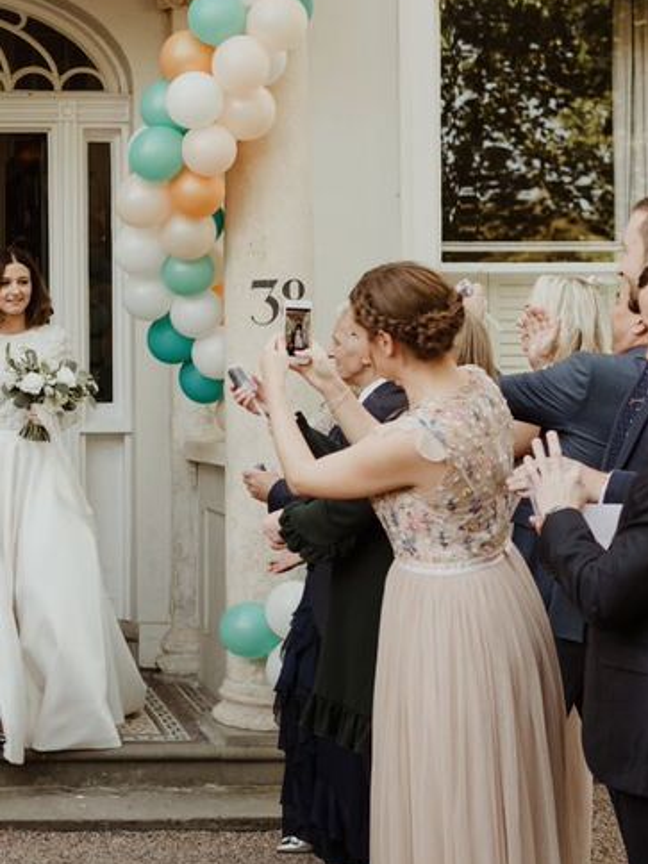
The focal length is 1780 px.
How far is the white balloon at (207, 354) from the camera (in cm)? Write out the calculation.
Endpoints: (220, 328), (220, 380)
True size ≈ 19.4 cm
Size in pixels = 380 − 328 = 52 px
Depth = focal length × true size ÷ size in pixels = 1780 × 19.4 ÷ 52 = 664.1 cm
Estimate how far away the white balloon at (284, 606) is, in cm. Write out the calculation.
Endpoints: (301, 580), (278, 639)
True size ≈ 22.7 cm
Size in pixels = √((301 − 278)² + (639 − 580)²) = 63 px
Depth = focal length × true size ÷ size in pixels = 1780 × 22.7 ÷ 63 = 641.4 cm
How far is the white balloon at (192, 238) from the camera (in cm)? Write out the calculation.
Endpoints: (161, 237), (217, 237)
True size ≈ 20.3 cm
Size in pixels = 217 − 161 = 56 px
Depth = focal length × true size ÷ size in pixels = 1780 × 20.3 ÷ 56 = 645.2 cm
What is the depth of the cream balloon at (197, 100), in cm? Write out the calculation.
Endpoints: (165, 99), (223, 99)
True size ≈ 20.1 cm
Size in pixels = 223 − 165 = 58 px
Depth = focal length × true size ÷ size in pixels = 1780 × 20.1 ÷ 58 = 616.9 cm
